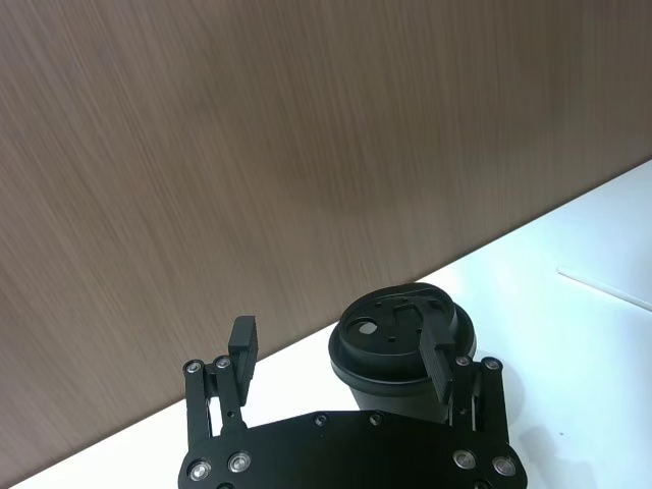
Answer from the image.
Is pixel (216, 167) or is pixel (480, 39) the farther one from the camera? -> pixel (480, 39)
Need the farther of pixel (272, 322) and pixel (74, 211) from the camera. -> pixel (272, 322)
Pixel (292, 145) is it farther from camera than pixel (589, 57)? -> no
Could you estimate how far pixel (357, 78) is from the camera? A rough figure will do. -> 37 centimetres
Pixel (272, 322) and pixel (292, 145): distance? A rough figure will do. -> 18 centimetres
